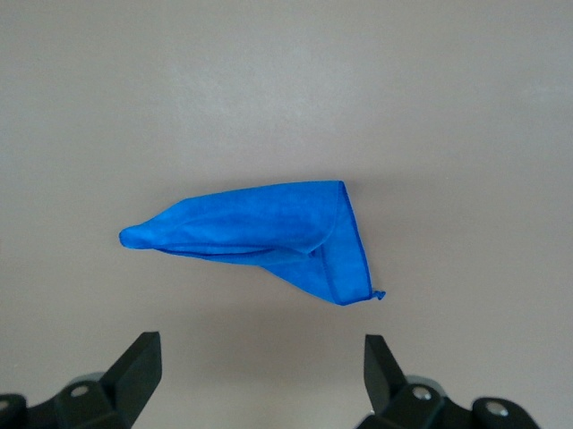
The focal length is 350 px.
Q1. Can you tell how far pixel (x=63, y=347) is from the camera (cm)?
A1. Around 51.3 cm.

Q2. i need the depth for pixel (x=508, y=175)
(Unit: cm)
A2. Depth: 47.6 cm.

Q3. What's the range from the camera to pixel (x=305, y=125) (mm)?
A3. Approximately 454 mm.

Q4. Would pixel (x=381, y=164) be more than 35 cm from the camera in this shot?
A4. yes

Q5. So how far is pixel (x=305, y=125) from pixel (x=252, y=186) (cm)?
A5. About 10.8 cm apart.

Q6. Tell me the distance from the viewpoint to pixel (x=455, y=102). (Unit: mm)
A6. It's about 452 mm away.

